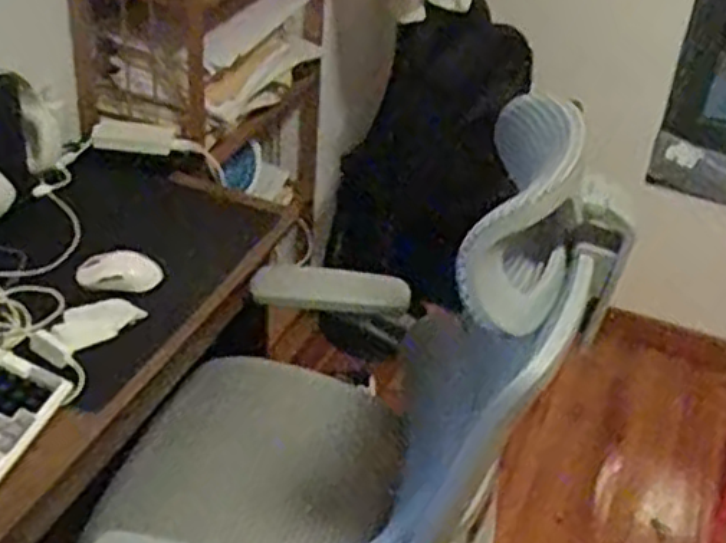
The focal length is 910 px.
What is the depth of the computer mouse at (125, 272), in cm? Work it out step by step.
Edges: (77, 268), (164, 274)
Physical size: about 12.5 cm
Size in the image = sqrt((164 - 77)^2 + (274 - 268)^2) = 87 px
Distance = focal length * physical size / size in the image = 910 * 12.5 / 87 = 130.7 cm
